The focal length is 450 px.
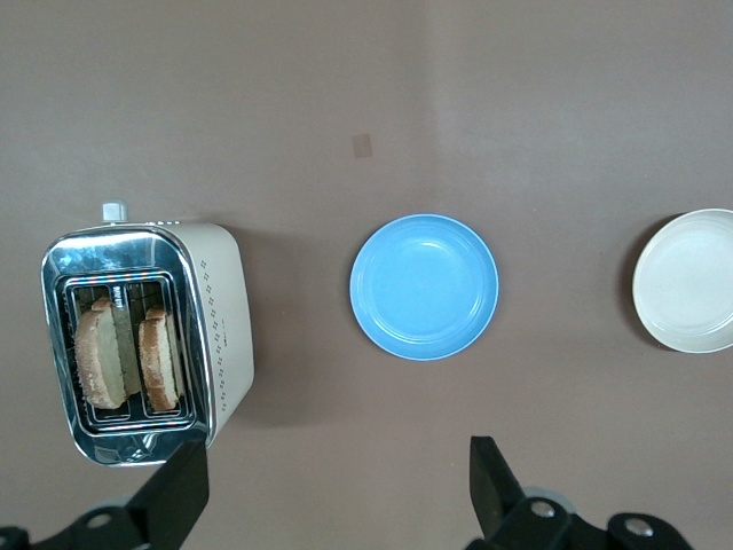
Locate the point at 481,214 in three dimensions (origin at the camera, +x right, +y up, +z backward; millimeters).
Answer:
(151, 88, -604)

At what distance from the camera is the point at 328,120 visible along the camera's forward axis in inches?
23.03

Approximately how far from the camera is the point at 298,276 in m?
0.614

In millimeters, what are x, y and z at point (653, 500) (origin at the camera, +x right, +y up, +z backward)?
(428, -333, -665)

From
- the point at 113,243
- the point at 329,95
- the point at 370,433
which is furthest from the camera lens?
the point at 370,433

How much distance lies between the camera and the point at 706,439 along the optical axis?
2.135 feet

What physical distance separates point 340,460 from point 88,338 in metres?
0.394

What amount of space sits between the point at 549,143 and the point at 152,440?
23.48 inches

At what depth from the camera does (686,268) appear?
1.962 feet

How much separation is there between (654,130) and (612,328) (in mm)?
275

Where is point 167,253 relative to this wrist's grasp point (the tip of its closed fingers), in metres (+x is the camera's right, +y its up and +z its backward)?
(-0.185, 0.087, -0.262)

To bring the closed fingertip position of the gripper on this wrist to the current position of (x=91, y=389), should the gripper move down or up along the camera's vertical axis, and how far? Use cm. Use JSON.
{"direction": "down", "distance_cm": 3.7}

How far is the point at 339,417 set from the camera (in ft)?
2.112

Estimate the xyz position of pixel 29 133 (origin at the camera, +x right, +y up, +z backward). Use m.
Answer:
(-0.453, 0.194, -0.584)

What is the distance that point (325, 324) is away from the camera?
624mm

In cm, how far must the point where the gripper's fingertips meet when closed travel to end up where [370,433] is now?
51.0

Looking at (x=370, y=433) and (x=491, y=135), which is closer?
(x=491, y=135)

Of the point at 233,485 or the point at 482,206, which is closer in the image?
the point at 482,206

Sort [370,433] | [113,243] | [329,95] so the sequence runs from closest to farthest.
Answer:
[113,243] → [329,95] → [370,433]

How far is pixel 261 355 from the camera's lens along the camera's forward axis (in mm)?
629

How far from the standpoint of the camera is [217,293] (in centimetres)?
48.8

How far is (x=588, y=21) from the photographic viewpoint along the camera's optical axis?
570mm

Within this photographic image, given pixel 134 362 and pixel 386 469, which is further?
pixel 386 469

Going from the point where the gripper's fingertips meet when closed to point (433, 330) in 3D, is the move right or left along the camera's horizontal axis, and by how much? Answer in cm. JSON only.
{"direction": "right", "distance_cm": 9.8}

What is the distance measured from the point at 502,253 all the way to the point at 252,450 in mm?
459

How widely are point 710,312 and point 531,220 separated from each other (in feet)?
0.913

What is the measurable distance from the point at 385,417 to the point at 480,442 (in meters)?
0.521
